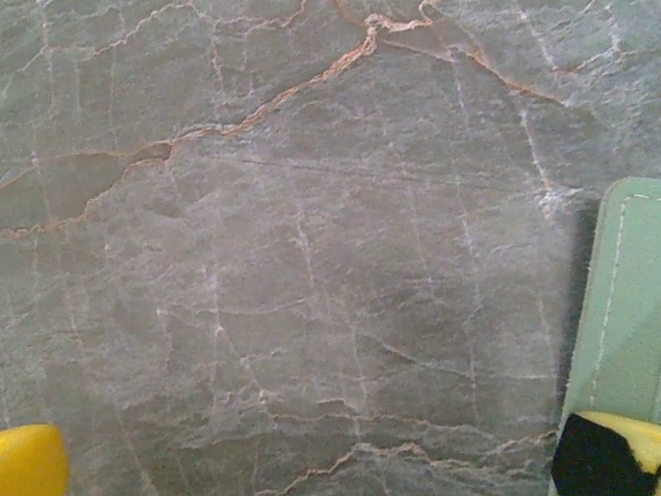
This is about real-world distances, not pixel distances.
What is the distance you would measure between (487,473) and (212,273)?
0.226ft

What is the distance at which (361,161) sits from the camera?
0.11 m

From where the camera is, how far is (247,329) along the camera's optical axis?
109mm

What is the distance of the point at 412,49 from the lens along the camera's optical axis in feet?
0.37

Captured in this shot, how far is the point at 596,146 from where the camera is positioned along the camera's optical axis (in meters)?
0.10

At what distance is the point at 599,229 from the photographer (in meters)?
0.10

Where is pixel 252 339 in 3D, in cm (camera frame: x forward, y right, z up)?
(10.9, -1.7, -2.0)

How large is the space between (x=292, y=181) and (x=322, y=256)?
0.060 ft

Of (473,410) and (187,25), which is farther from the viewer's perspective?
(187,25)

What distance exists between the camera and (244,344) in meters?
0.11

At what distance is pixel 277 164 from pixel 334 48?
0.03 m

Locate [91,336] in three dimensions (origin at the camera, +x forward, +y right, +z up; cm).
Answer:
(11.5, -5.5, -2.1)

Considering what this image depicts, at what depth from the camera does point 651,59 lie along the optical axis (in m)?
0.10

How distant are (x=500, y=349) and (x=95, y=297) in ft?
0.29

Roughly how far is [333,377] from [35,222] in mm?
82

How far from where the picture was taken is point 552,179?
10.4 centimetres

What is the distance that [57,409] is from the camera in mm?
114

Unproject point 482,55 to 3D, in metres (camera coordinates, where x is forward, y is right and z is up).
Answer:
(0.110, 0.032, 0.041)

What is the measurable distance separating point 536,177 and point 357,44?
1.91 inches
